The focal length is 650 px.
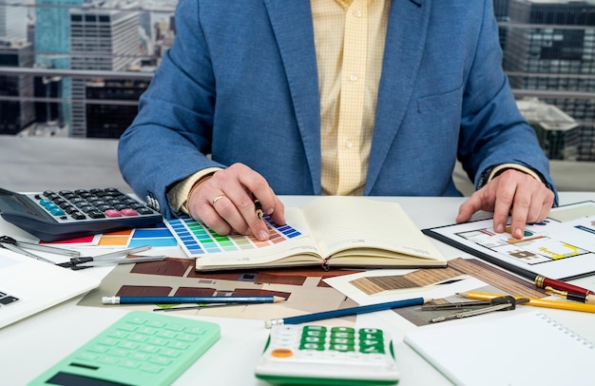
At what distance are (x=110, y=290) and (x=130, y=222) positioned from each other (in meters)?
0.22

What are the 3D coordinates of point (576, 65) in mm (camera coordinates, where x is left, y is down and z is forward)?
(-1152, -528, 2701)

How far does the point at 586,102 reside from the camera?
2.79 metres

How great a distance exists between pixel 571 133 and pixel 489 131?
5.45 ft

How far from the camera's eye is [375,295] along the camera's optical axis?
74 centimetres

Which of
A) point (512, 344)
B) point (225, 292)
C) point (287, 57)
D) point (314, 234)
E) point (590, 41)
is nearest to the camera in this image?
point (512, 344)

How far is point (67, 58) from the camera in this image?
9.02 feet

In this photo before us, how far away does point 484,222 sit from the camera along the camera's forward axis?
3.41ft

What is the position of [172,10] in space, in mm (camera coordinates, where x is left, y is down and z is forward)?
(515, -750, 2695)

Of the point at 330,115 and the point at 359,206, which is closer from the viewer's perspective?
the point at 359,206

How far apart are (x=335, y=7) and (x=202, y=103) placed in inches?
12.9

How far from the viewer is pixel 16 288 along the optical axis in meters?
0.70

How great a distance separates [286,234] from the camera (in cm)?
90

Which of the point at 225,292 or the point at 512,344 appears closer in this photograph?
the point at 512,344

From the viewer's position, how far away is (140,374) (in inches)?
21.0

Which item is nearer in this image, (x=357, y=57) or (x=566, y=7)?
(x=357, y=57)

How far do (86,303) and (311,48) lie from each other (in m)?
0.73

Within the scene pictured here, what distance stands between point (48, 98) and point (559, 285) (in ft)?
8.39

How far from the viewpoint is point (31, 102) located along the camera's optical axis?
2852mm

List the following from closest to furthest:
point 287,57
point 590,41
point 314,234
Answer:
point 314,234 → point 287,57 → point 590,41

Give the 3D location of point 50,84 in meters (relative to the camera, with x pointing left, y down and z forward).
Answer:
(1.06, -0.47, 2.82)

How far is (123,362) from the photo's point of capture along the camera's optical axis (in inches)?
21.7

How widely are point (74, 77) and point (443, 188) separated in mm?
1937
